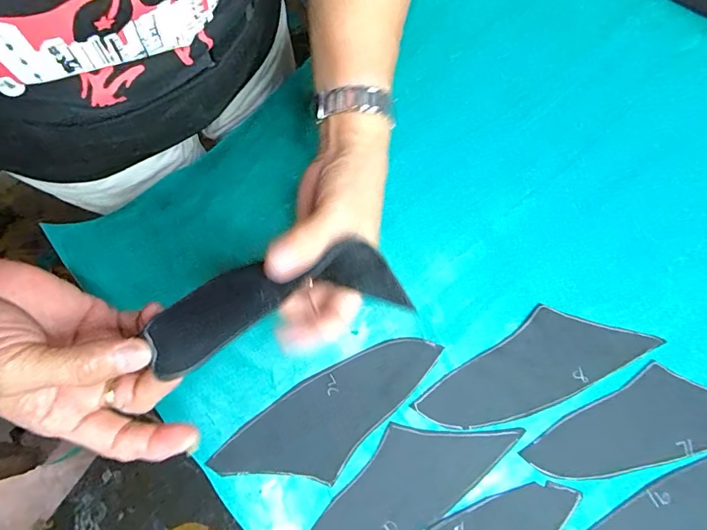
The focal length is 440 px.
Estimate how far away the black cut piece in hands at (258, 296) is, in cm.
25.6
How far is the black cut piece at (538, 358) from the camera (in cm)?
35.6
